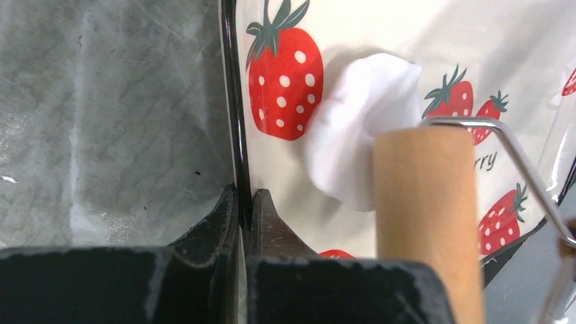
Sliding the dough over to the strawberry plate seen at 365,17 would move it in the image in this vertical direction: up.
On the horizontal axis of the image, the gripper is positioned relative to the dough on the left.
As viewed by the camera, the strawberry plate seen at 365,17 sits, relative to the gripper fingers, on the right.
